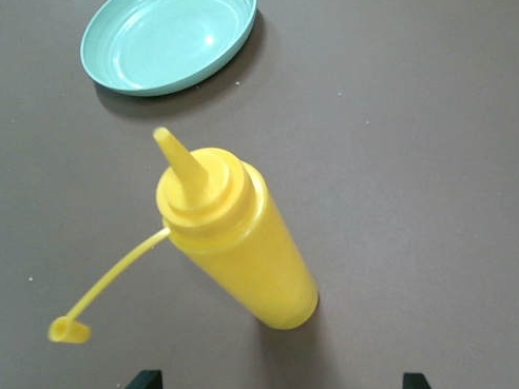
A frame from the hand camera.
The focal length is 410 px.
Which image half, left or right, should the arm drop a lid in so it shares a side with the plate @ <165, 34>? Left
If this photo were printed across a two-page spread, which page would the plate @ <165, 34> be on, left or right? Left
